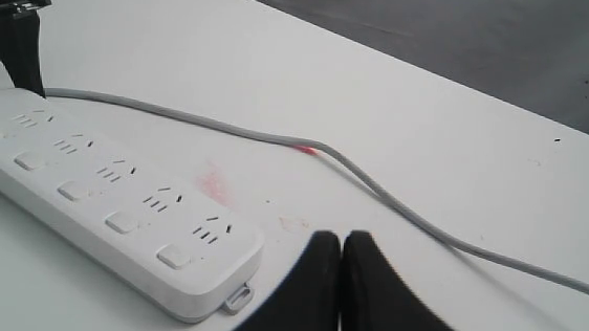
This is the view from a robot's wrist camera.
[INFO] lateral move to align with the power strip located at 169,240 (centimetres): left by 9.7
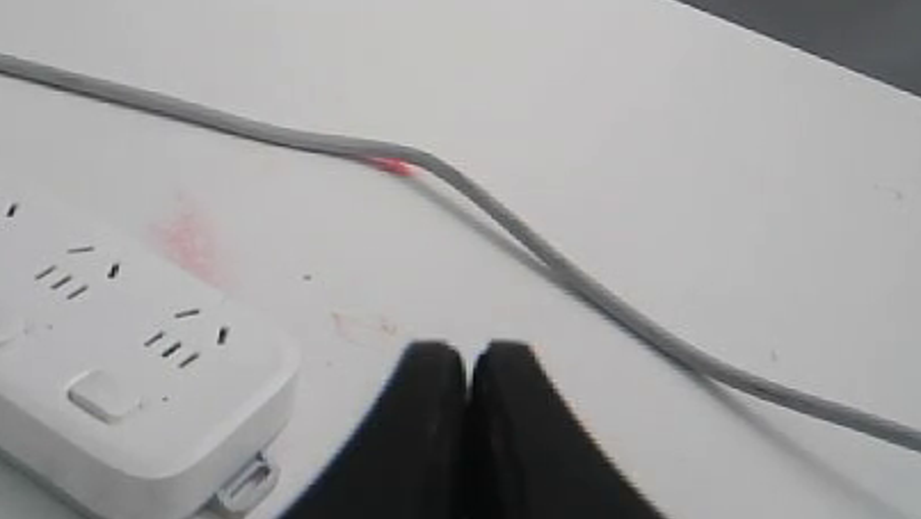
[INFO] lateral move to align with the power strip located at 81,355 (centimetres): left by 10.1
